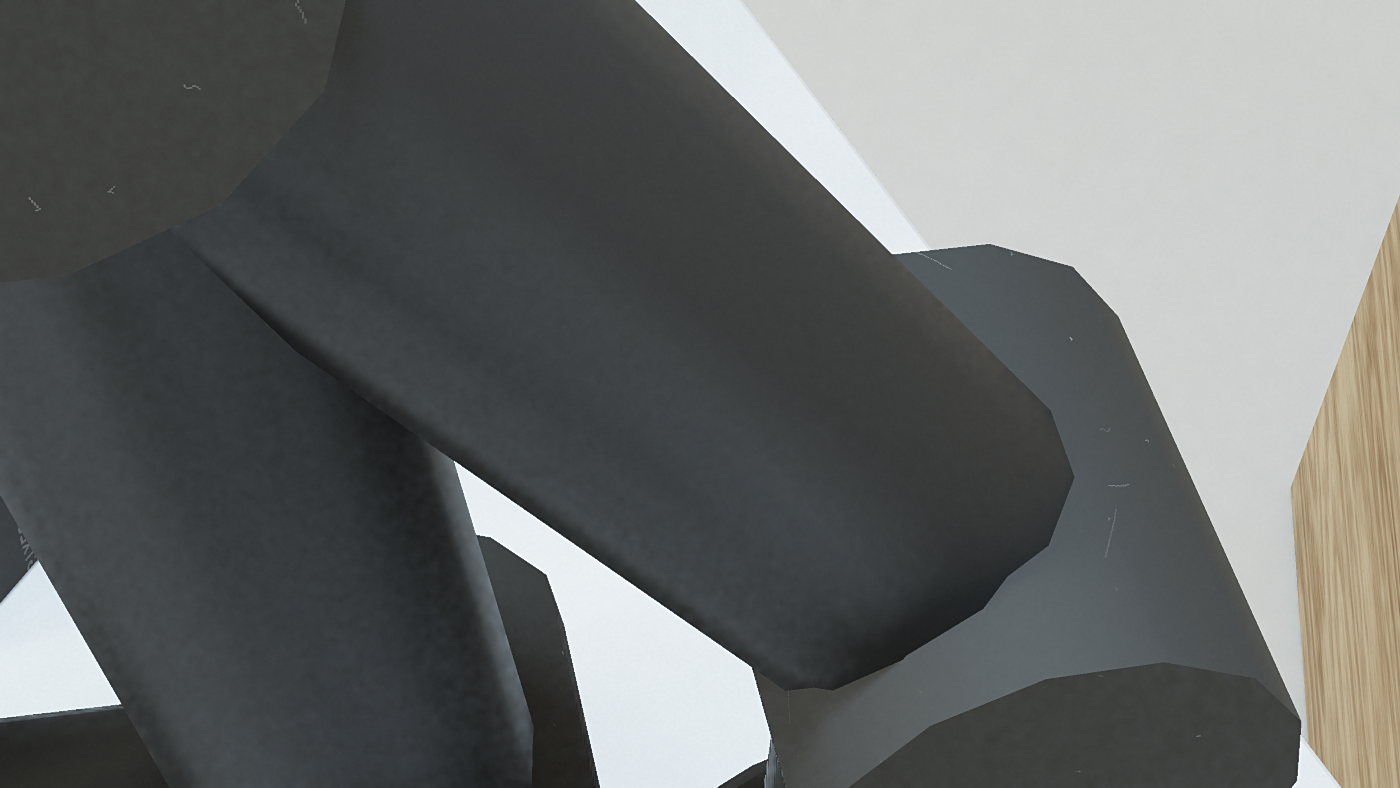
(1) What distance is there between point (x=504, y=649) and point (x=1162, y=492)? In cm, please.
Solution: 9.4 cm.
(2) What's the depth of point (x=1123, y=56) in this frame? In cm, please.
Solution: 171.3 cm.
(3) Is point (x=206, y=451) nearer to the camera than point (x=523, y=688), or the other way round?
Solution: Point (x=206, y=451).
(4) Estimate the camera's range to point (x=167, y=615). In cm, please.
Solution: 27.7 cm.
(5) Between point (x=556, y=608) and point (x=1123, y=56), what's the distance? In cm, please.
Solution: 137.8 cm.
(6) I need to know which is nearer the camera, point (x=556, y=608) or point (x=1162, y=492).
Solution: Point (x=1162, y=492).
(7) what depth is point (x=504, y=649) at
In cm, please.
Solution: 34.1 cm.
